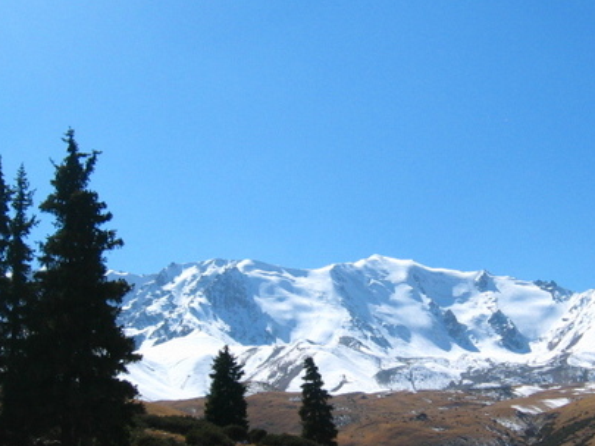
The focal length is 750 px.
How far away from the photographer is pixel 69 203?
27.1m

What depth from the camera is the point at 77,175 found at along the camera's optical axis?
91.7ft

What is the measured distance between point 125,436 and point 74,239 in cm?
686

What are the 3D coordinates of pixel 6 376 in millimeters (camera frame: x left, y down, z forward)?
(10410, 5645, 28627)

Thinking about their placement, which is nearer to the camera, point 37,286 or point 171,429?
point 37,286

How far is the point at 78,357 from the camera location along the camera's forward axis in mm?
25249

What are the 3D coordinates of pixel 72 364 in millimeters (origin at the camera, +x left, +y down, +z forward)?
(7110, 4607, 25061)

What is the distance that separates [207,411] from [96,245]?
126ft

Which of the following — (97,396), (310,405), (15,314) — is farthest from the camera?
(310,405)

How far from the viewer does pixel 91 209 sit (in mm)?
27500

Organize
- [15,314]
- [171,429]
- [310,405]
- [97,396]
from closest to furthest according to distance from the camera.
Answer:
[97,396] < [15,314] < [171,429] < [310,405]

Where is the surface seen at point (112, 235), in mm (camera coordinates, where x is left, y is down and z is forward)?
(6322, 509, 27358)

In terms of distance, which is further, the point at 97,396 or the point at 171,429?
the point at 171,429

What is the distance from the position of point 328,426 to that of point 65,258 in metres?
46.6

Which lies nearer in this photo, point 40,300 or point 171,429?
point 40,300

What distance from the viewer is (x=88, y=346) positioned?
25.6 m

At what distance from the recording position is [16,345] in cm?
2814

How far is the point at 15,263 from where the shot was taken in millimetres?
34250

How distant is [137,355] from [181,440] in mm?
16377

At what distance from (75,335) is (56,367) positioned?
118 centimetres

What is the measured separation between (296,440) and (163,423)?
33.7ft

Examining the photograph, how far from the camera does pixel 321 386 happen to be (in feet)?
233

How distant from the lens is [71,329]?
1003 inches
